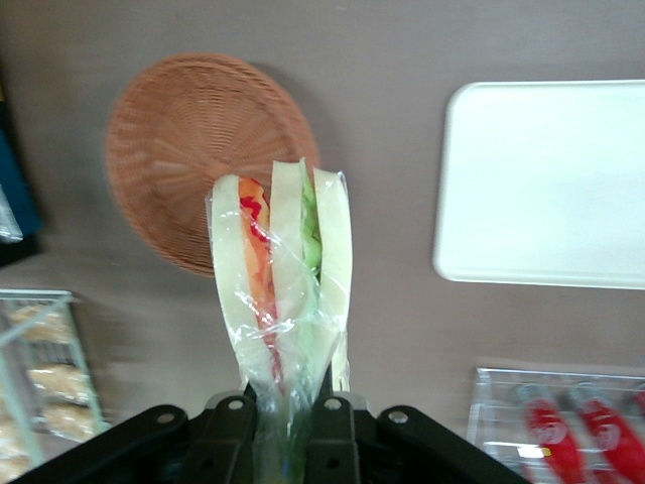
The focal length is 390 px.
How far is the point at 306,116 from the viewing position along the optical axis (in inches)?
20.46

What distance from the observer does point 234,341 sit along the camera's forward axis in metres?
0.129

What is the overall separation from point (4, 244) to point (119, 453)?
61.4cm

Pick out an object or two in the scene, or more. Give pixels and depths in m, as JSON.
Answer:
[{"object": "sandwich", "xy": [282, 261], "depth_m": 0.136}]

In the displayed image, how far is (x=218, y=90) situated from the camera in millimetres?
511

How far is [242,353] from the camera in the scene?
0.127 meters

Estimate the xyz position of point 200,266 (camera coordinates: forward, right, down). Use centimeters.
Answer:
(56.4, -18.1, 2.8)

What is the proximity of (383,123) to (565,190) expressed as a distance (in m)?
0.252

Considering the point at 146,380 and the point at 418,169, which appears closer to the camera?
the point at 418,169

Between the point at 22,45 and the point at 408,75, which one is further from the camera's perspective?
the point at 22,45

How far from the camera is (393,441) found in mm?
103

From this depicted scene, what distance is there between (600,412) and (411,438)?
25.13 inches

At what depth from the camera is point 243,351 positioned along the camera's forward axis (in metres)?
0.127

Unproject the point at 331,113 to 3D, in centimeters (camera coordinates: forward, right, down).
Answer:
(51.5, 0.8, -17.6)

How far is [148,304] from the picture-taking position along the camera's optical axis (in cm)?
66.8

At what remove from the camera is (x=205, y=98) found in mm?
516

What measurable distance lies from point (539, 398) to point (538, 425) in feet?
0.198

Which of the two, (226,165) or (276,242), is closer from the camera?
(276,242)
